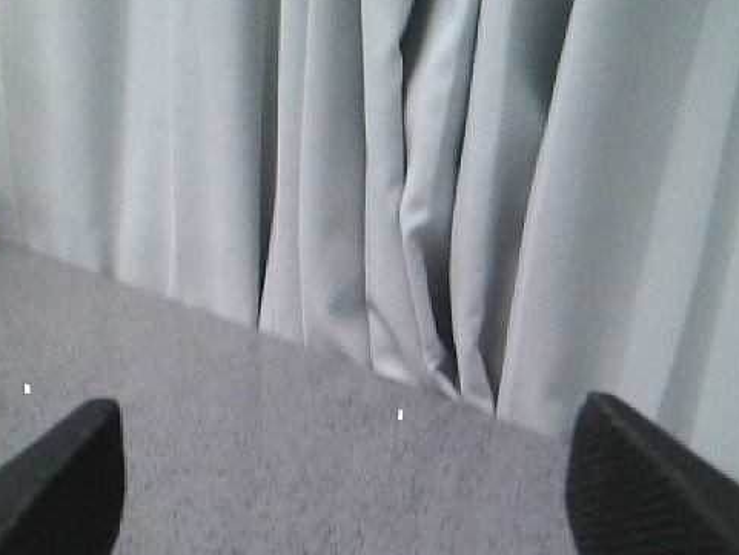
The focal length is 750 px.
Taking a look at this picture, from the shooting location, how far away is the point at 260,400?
0.553 m

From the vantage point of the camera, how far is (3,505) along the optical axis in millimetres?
82

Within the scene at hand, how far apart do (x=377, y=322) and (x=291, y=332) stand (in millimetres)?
86

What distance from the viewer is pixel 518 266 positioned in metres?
0.540

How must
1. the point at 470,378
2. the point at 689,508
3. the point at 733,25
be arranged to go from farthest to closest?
the point at 470,378
the point at 733,25
the point at 689,508

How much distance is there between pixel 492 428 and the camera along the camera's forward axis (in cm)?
55.0

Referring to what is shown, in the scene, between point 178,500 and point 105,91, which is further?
point 105,91

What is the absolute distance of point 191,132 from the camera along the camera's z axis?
65.9 centimetres

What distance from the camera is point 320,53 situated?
0.556 meters

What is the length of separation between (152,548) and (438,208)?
0.285 metres

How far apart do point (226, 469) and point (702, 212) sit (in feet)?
1.128

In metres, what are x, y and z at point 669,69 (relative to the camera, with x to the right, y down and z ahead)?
(0.190, -0.131, 0.477)

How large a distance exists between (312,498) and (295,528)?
0.029 m

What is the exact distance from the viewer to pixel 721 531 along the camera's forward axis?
0.080 m

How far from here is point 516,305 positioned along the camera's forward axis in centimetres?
53.5

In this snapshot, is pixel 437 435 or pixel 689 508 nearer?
pixel 689 508

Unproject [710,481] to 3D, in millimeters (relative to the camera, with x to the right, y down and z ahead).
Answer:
(40, 24, 90)

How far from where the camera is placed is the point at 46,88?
0.738m

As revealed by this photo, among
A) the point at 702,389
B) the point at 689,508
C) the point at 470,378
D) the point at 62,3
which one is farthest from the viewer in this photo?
the point at 62,3

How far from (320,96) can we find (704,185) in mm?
276

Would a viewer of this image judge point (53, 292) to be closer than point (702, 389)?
No

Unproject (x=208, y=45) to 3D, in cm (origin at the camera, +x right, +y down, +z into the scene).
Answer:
(-13.6, -19.5, 62.4)

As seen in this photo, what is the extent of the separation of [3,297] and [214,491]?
35.9 centimetres
